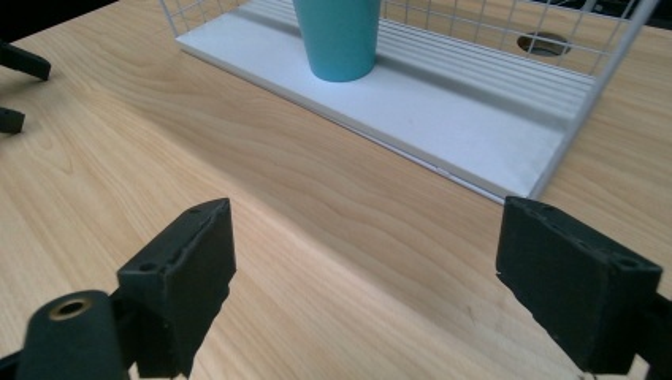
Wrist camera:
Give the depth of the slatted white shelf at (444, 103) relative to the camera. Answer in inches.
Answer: Roughly 11in
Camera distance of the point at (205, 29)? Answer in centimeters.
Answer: Roughly 41cm
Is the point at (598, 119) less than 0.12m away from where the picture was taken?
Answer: No
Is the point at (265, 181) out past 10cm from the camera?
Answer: Yes
